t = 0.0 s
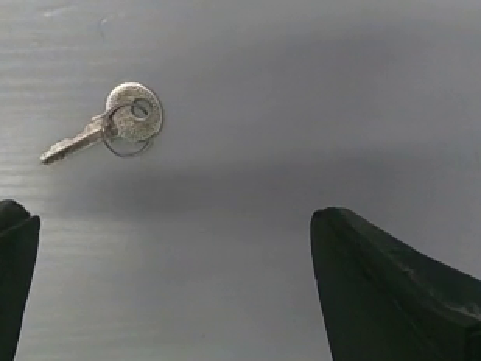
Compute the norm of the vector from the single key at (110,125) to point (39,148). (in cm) 2.5 cm
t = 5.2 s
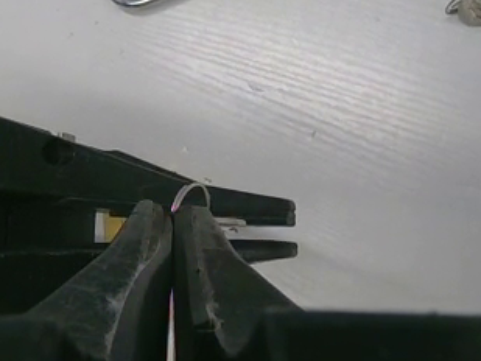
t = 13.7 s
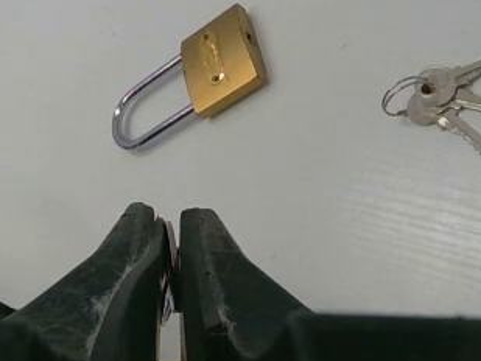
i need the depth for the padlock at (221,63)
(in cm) 34.5 cm
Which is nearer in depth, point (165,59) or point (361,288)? point (361,288)
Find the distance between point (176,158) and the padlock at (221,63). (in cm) 6.4 cm
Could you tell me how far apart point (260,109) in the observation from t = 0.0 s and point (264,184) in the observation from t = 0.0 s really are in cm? 2.6 cm
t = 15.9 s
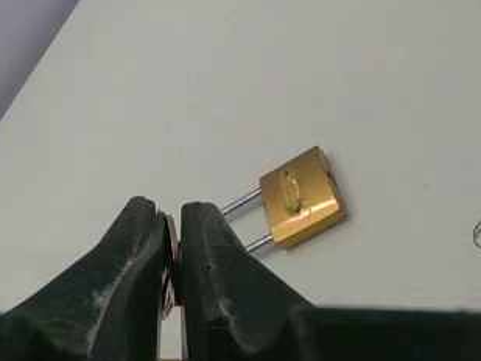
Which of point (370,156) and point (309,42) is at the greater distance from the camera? point (309,42)
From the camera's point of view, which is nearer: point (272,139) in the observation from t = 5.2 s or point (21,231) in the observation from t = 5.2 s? point (21,231) in the observation from t = 5.2 s
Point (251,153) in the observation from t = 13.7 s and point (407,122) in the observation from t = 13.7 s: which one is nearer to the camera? point (407,122) in the observation from t = 13.7 s
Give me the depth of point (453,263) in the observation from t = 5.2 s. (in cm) 31.1 cm
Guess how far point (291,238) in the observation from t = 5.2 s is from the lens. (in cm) 32.8 cm
